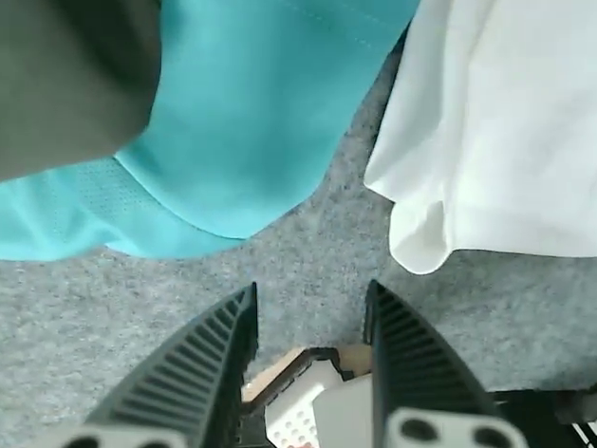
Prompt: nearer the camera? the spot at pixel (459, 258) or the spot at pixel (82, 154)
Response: The spot at pixel (82, 154)

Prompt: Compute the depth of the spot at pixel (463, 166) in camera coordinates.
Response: Roughly 0.162 metres

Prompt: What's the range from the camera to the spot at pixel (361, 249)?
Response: Roughly 0.186 metres

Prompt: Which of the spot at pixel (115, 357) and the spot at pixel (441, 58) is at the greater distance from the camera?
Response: The spot at pixel (115, 357)

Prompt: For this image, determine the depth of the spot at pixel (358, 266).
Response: Roughly 0.191 metres

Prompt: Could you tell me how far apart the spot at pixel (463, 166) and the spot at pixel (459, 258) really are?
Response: Roughly 0.054 metres

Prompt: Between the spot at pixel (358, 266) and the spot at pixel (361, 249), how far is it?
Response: Roughly 0.010 metres

